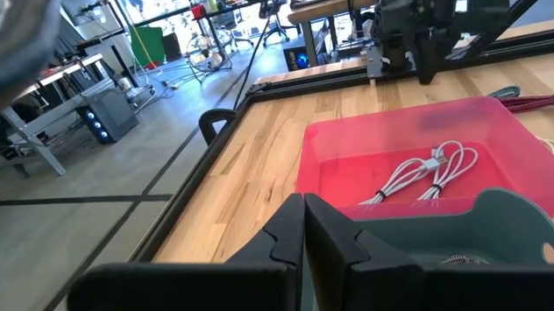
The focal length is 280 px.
In terms of depth, which comes first from the camera: the spot at pixel [124, 227] or the spot at pixel [143, 162]? Reply in plain English.
Comparing the spot at pixel [124, 227] with the spot at pixel [143, 162], the nearer to the camera is the spot at pixel [124, 227].

I want to know how far the spot at pixel [272, 65] is from the spot at pixel [117, 181]. I need it in metres. No need to be exact. Reply in plain English.
The spot at pixel [272, 65] and the spot at pixel [117, 181] sit about 2.4 metres from each other.

depth of the spot at pixel [272, 65]
I need it in metres. No need to be exact. Reply in plain English.
The distance between the lens and the spot at pixel [272, 65] is 3.8 metres.

How far does the spot at pixel [124, 227] sit from the spot at pixel [74, 265], in metres? No need to be exact. Reply in plain English.
The estimated distance from the spot at pixel [124, 227] to the spot at pixel [74, 265] is 0.4 metres.

Find the depth of the spot at pixel [92, 123]. I need it in metres. No need to be exact. Reply in plain English.
From where the picture was taken, the spot at pixel [92, 123] is about 3.4 metres away.

Estimate the camera's range to the spot at pixel [493, 64]. I need it in metres. No need to be exact. Reply in plain English.
From the viewpoint of this photo, the spot at pixel [493, 64] is 0.6 metres away.

Of the two, the spot at pixel [74, 265] and the spot at pixel [117, 181], which is closest to the camera? Reply in plain English.
From the camera's viewpoint, the closer of the spot at pixel [74, 265] and the spot at pixel [117, 181] is the spot at pixel [74, 265].

How far off is the spot at pixel [92, 123] from the spot at pixel [143, 162], in metres? No need to be exact. Reply in plain English.
The 3D distance between the spot at pixel [143, 162] and the spot at pixel [92, 123] comes to 1.2 metres.

